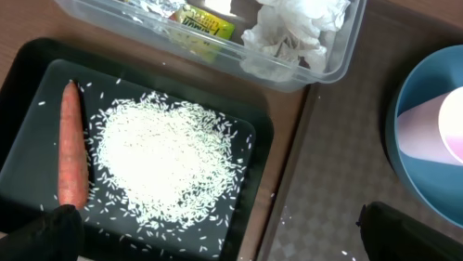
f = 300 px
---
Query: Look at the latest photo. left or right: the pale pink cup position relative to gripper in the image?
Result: right
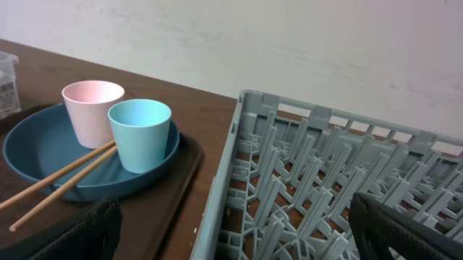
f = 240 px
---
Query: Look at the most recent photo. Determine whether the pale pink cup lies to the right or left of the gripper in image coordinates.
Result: left
